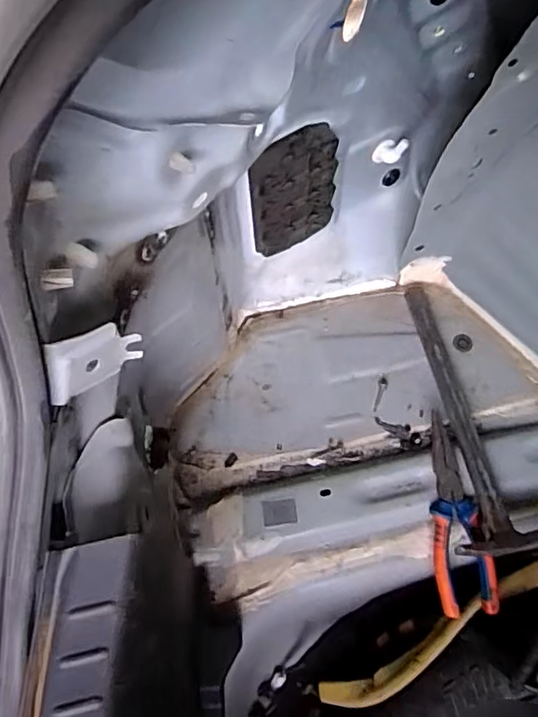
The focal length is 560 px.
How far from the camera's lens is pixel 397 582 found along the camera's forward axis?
0.621 meters

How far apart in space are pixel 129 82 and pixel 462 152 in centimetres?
34.4

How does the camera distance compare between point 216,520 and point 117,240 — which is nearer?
point 117,240

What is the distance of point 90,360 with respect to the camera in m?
0.305

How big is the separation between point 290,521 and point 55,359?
371 mm

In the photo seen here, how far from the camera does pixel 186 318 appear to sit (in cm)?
52.0

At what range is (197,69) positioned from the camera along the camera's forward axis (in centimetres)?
27.1

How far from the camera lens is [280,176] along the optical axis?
0.535 meters

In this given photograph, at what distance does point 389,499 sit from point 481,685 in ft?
0.607

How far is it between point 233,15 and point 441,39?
1.159ft

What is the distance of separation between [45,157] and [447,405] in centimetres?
50.6

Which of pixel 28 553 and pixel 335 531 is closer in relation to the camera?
pixel 28 553

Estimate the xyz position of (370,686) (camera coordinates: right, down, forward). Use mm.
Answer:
(98, 318, 547)

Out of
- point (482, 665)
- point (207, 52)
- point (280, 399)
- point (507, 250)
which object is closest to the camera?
point (207, 52)

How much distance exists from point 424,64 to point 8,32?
0.493 metres

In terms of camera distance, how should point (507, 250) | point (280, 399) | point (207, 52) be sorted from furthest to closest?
point (280, 399)
point (507, 250)
point (207, 52)

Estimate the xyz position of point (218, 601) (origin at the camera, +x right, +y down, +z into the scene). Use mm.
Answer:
(-52, 249, 578)

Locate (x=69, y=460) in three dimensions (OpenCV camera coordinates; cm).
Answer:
(-13.3, 6.8, 37.8)

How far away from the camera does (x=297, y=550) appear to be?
1.940ft

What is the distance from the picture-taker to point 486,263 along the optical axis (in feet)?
2.086

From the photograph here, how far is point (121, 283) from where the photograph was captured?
14.31 inches

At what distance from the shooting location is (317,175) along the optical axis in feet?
1.858

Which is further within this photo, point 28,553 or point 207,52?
point 28,553
